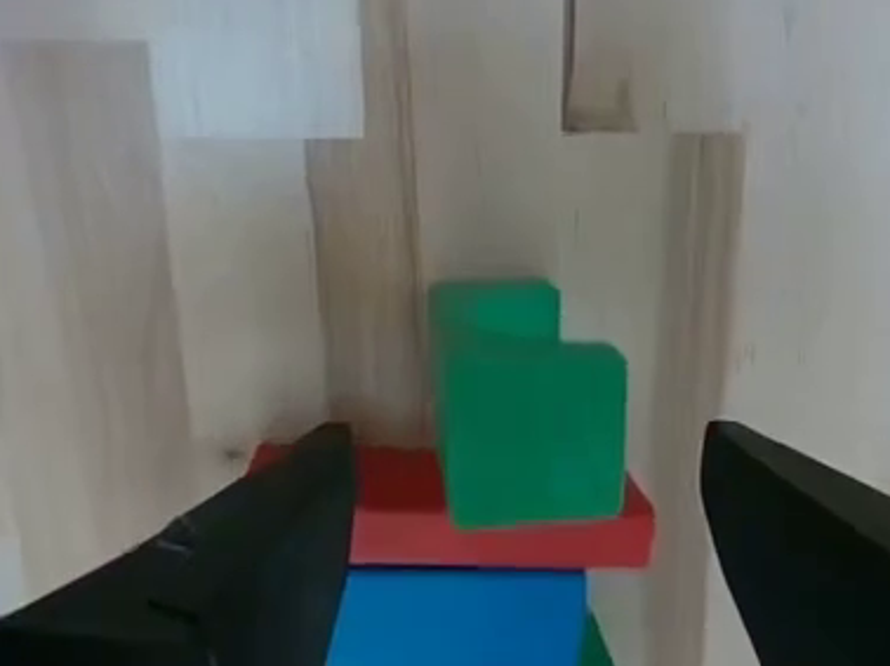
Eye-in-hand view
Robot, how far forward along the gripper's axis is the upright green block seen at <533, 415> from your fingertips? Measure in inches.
0.6 in
